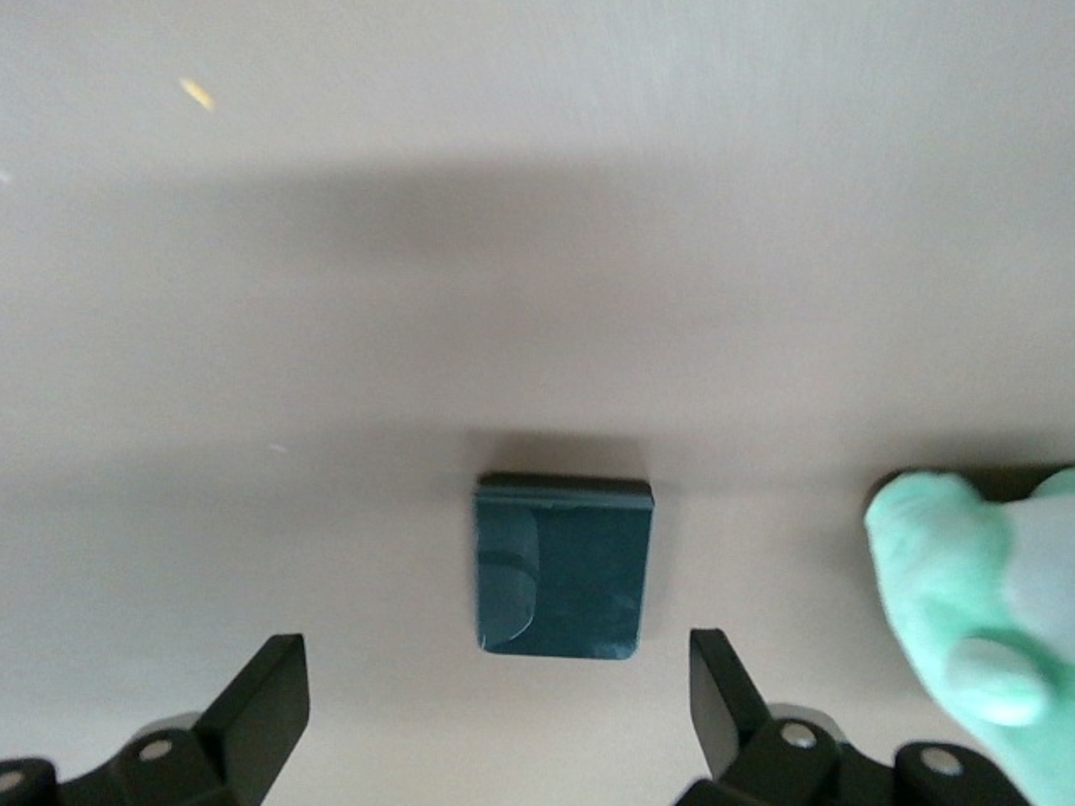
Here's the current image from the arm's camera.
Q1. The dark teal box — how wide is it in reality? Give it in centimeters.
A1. 6.5 cm

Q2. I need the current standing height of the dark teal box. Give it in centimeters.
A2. 1.7 cm

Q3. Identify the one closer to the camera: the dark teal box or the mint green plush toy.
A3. The mint green plush toy

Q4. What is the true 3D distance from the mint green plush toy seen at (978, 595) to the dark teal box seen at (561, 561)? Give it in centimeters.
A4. 13.7 cm

